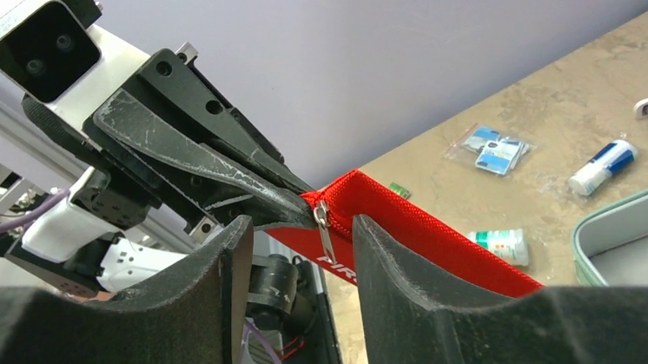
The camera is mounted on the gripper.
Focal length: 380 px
gap between jaw tips and the red first-aid pouch near [354, 195]? (in centimetres)
2.3 centimetres

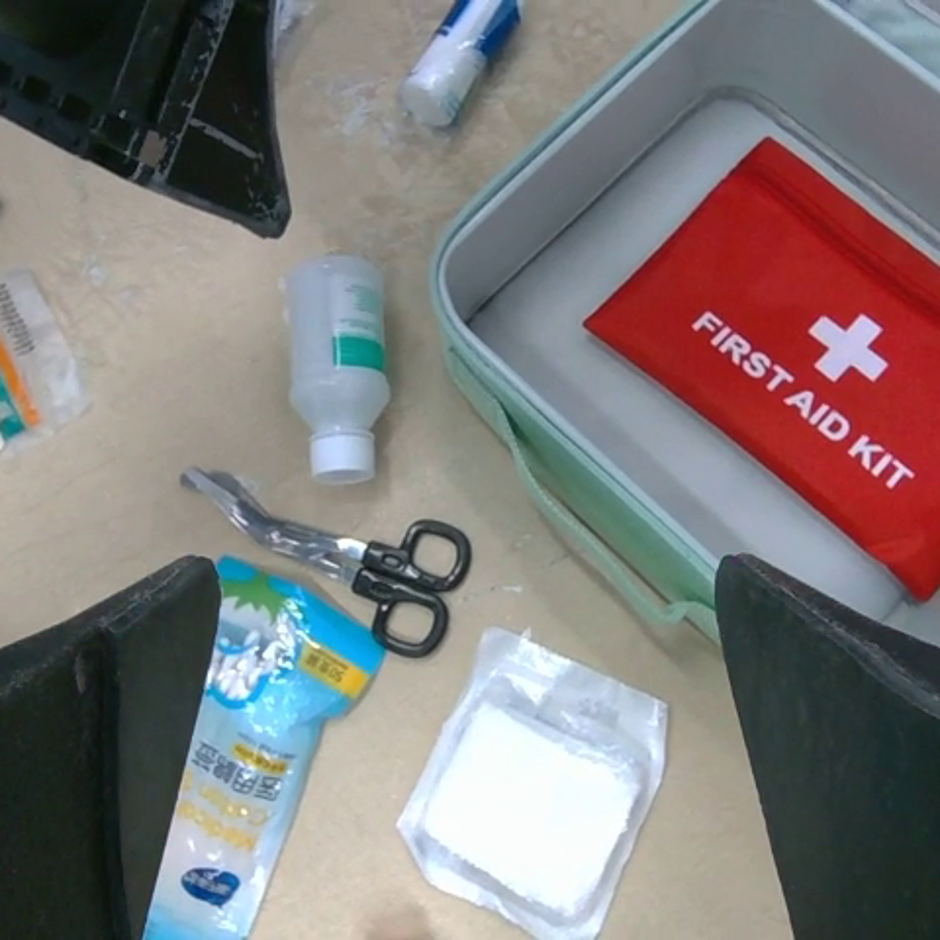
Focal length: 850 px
gap between jaw tips and the red first-aid pouch near [899, 400]? (in centimetres)
29.7 centimetres

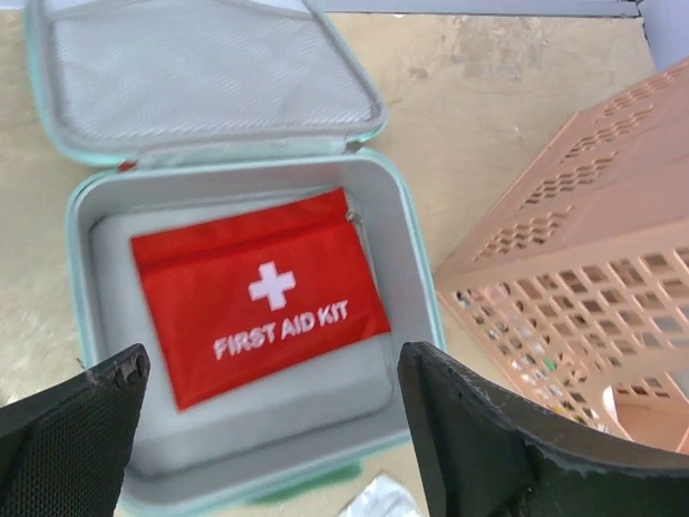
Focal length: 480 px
gap between jaw tips and the red first-aid pouch near [256, 279]? (in centimetres)
24.4 centimetres

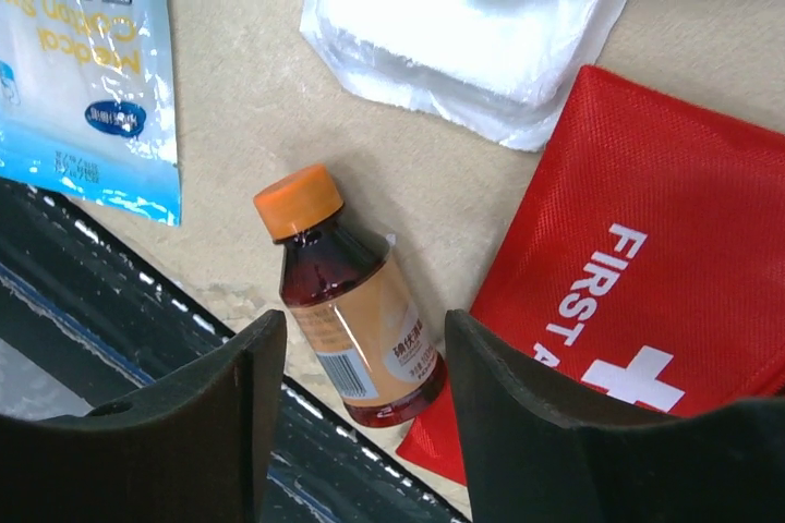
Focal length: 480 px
gap between jaw tips and the red pouch near [651, 288]? (in centimetres)
9.8 centimetres

